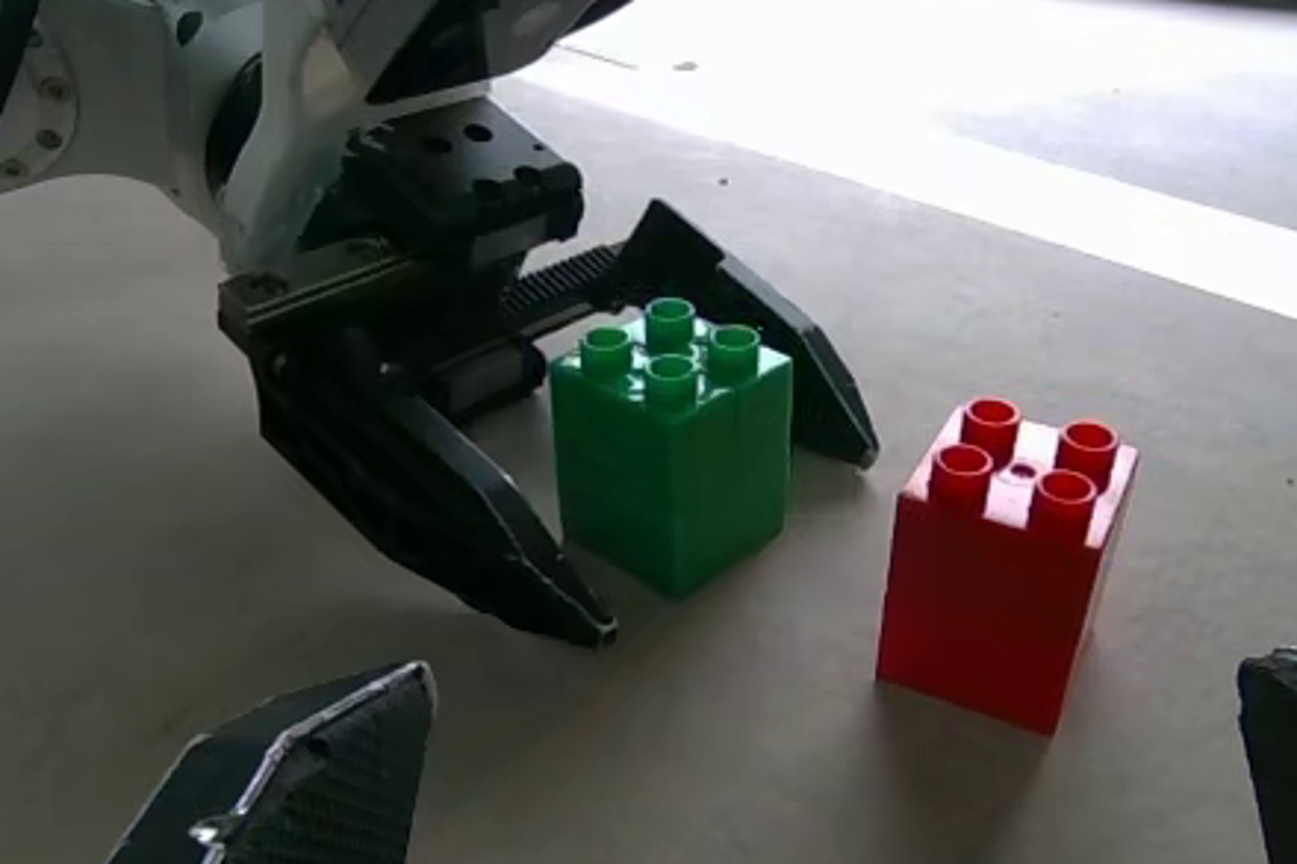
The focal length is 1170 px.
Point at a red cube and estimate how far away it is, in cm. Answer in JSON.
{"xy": [1009, 514], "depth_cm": 17.5}
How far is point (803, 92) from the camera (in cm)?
42.7
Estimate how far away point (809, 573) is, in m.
0.222
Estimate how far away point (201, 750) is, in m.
0.076
